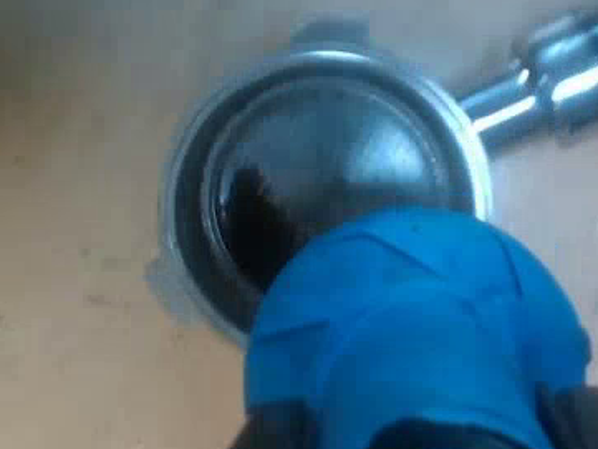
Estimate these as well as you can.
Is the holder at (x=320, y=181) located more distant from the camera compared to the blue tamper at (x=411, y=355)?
yes
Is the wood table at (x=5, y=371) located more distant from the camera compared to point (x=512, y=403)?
yes
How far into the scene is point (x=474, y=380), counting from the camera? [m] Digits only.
0.098
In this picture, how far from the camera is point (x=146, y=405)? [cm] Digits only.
21.5
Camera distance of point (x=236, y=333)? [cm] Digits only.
19.3
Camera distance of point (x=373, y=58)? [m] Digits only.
0.190
